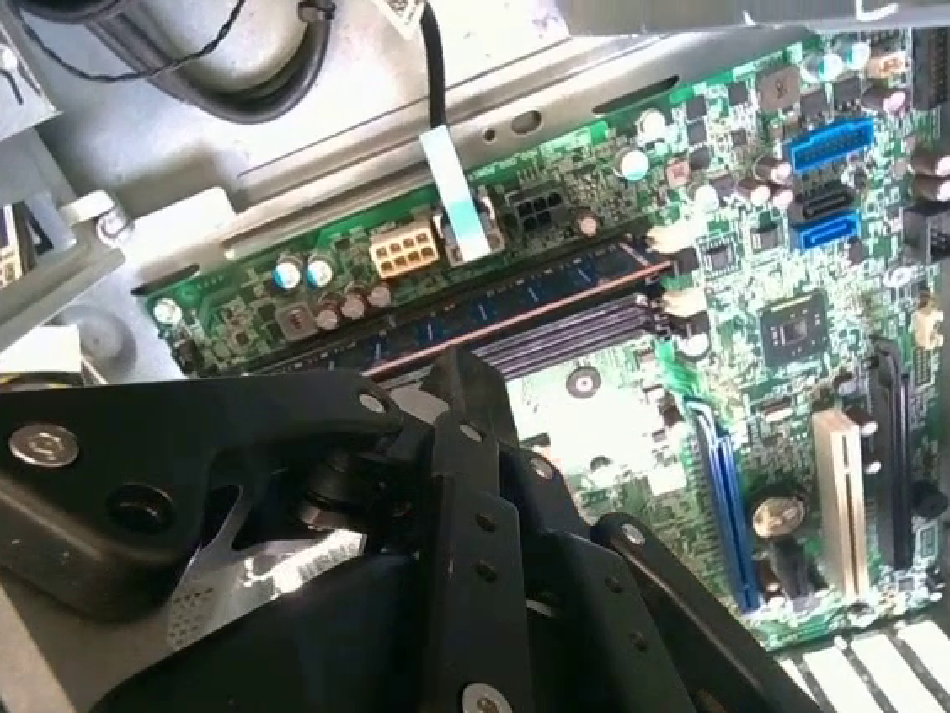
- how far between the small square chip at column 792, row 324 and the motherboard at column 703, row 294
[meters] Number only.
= 0.047
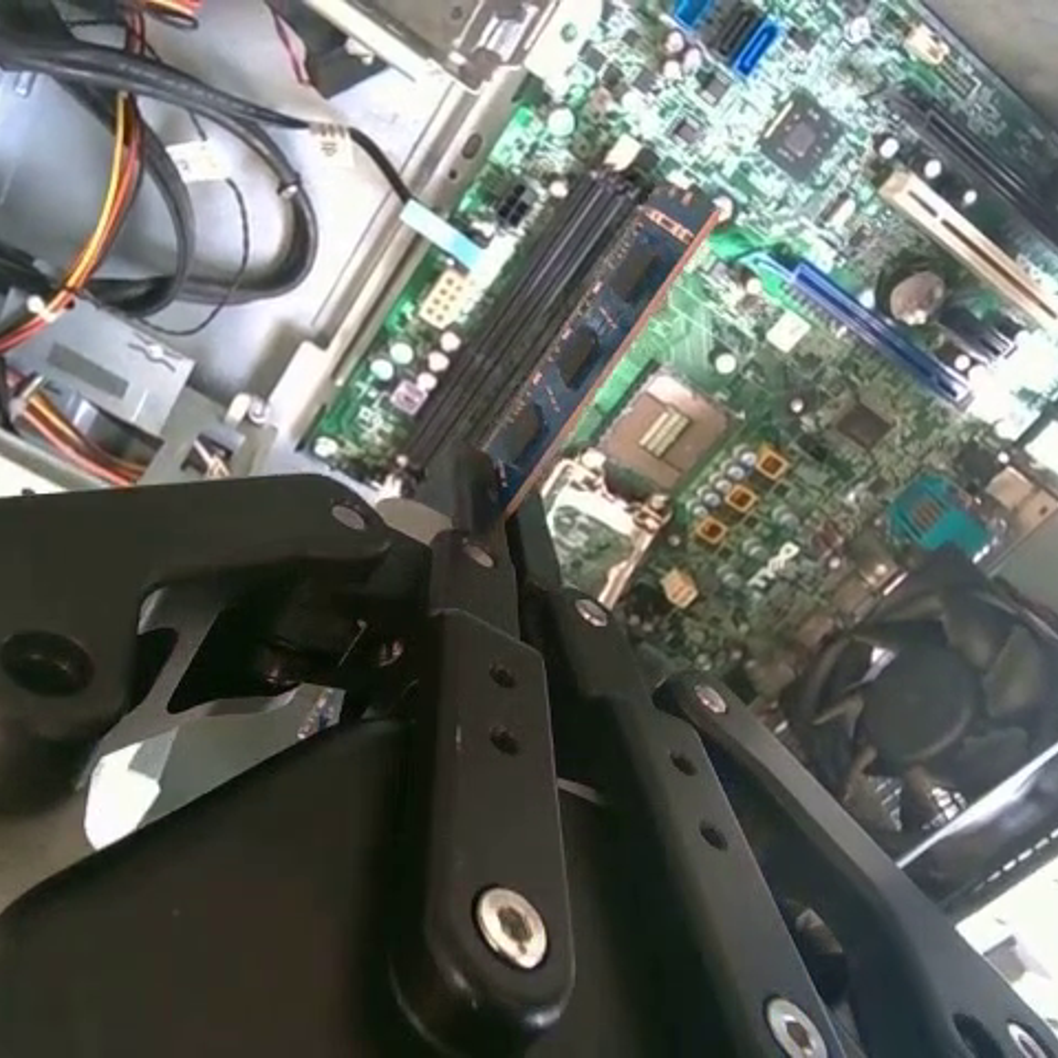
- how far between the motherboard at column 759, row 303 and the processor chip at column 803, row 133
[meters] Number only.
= 0.059
